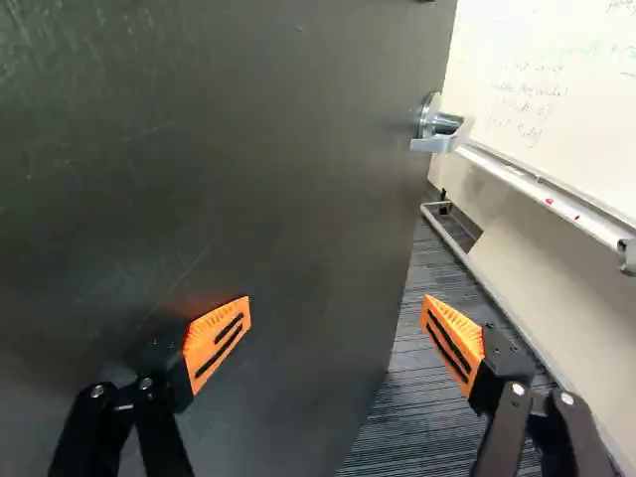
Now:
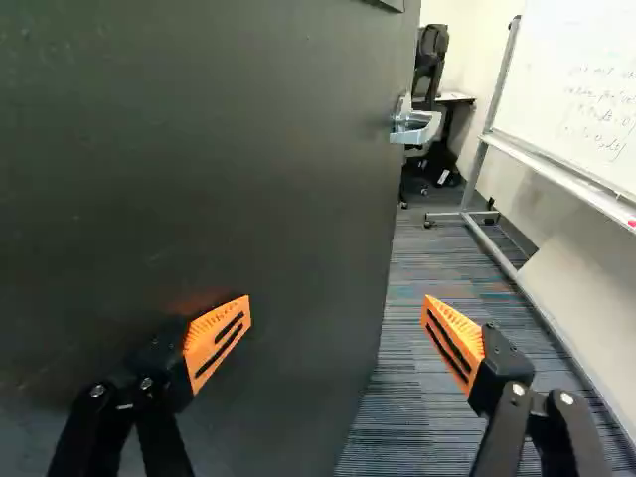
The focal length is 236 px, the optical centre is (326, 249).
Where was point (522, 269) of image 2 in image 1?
[470, 252]
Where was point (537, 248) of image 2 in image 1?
[482, 231]
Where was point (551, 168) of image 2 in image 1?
[484, 158]
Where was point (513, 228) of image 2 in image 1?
[462, 215]
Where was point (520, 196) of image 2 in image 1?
[466, 186]
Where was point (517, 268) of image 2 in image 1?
[466, 251]
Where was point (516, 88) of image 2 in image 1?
[453, 86]
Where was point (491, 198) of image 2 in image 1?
[443, 189]
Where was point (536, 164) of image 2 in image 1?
[474, 157]
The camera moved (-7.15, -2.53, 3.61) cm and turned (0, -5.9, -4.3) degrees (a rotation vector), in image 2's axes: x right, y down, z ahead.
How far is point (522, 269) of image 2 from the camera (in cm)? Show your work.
Match in image 1: (470, 252)
Lens distortion: small
Without the rotation = (470, 252) rotated by (0, 5.9, 4.3) degrees = (505, 265)
Parallax in x = 505 − 522 = -17 px
Pixels from centre = 505 − 326 = 179 px
Depth = (focal length × move right − pixels from centre × move ahead) / parallax = (236 × (-7.15) − 179 × 3.61) / (-17) = (-1687.4 − 646.19) / (-17) = -2333.59 / (-17) = 137.3 cm
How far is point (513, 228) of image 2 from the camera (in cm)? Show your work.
Match in image 1: (462, 215)
Lens distortion: small
Without the rotation = (462, 215) rotated by (0, 5.9, 4.3) degrees = (499, 225)
Parallax in x = 499 − 513 = -14 px
Pixels from centre = 499 − 326 = 173 px
Depth = (focal length × move right − pixels from centre × move ahead) / parallax = (236 × (-7.15) − 173 × 3.61) / (-14) = (-1687.4 − 624.53) / (-14) = -2311.93 / (-14) = 165.1 cm
